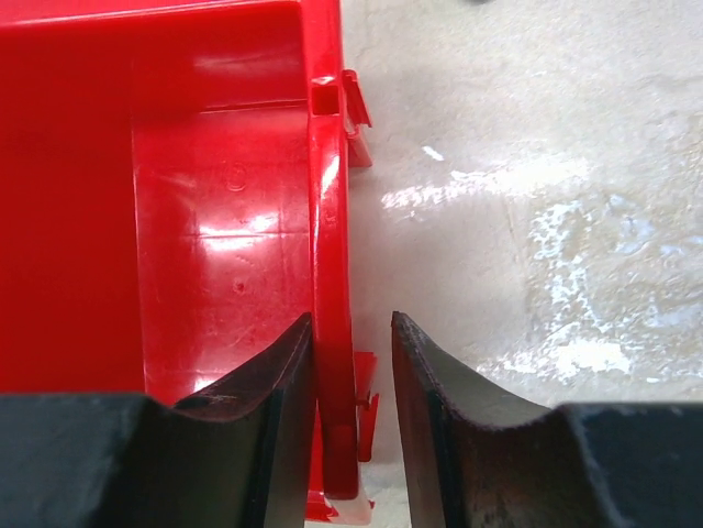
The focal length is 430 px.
Is the surface at column 390, row 69 more distant from the camera than 10 inches?
no

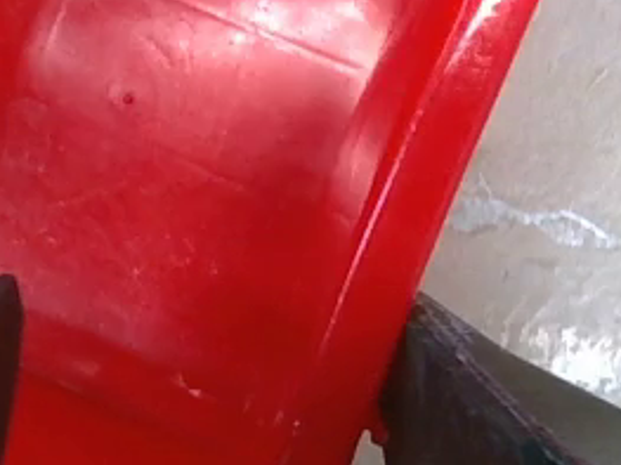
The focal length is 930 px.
Is the surface at column 371, row 456 more distant from the camera than 4 inches?
yes

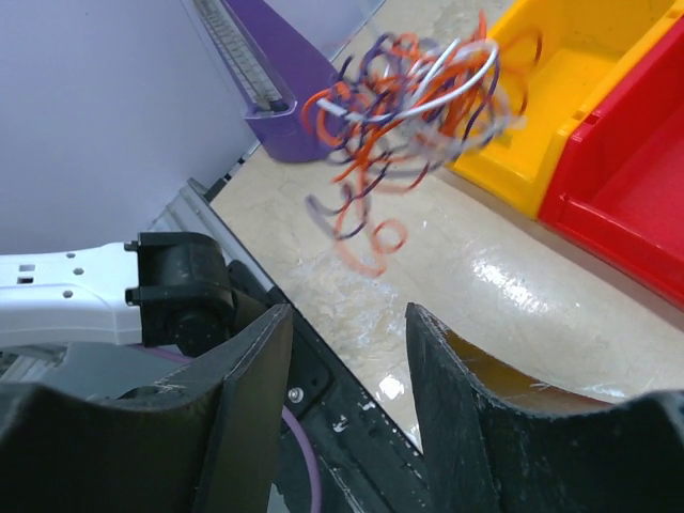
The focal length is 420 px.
Is the surface at column 639, row 339 more distant from the camera than 20 inches?
no

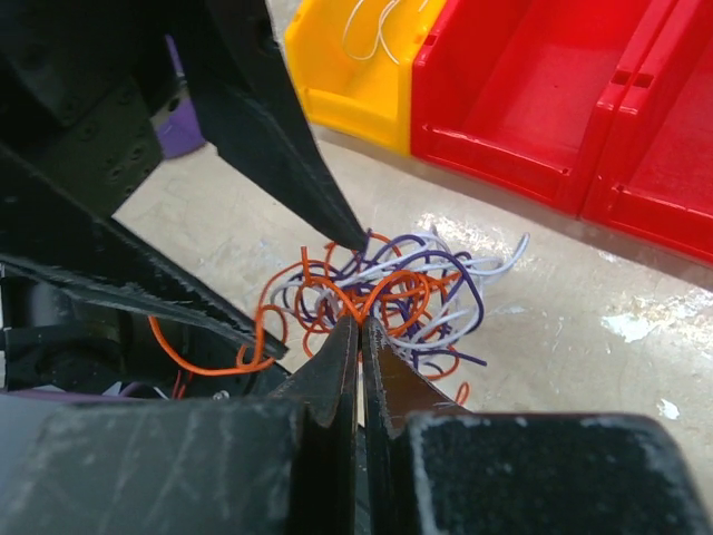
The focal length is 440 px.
Is the surface at column 44, row 311 more distant from the camera than 6 inches?
yes

